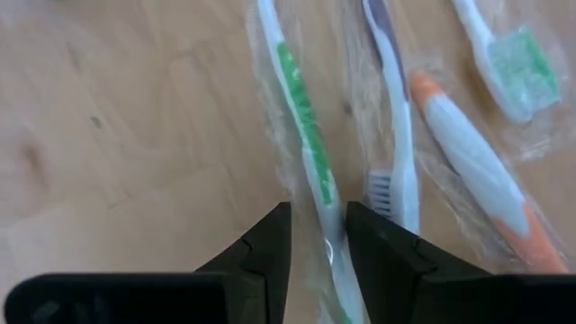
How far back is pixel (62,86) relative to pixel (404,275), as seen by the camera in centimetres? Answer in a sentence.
That's about 6 cm.

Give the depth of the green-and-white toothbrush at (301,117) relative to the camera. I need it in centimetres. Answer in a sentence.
I'd say 11 cm.

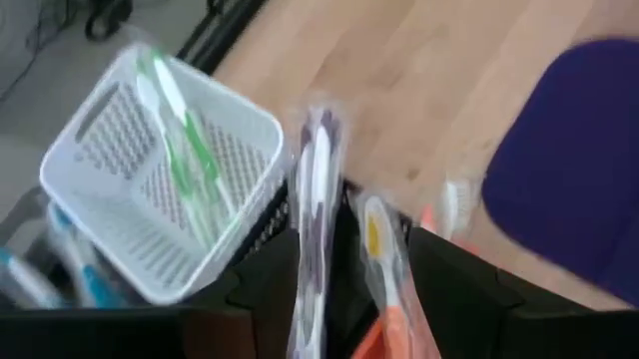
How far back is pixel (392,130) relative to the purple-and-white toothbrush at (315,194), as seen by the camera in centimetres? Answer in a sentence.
That's about 8 cm.

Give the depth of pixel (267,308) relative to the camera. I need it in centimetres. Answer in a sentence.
I'd say 7 cm.

